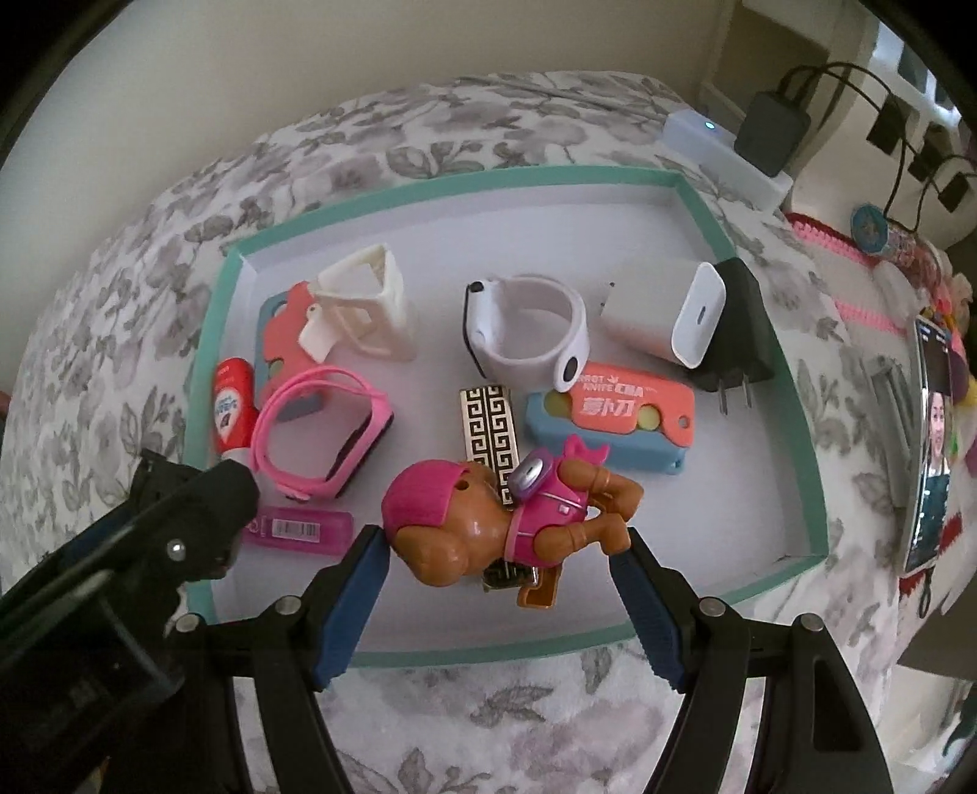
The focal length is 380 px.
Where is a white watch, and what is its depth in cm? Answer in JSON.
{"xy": [526, 336], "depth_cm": 17.8}
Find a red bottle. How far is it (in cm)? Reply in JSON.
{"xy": [232, 407], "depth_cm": 15.5}
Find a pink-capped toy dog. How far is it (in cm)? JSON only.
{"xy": [489, 520], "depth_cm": 10.5}
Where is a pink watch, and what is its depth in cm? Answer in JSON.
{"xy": [318, 428], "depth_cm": 17.1}
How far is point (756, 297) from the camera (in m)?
0.13
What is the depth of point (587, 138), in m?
0.23
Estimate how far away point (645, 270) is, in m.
0.14
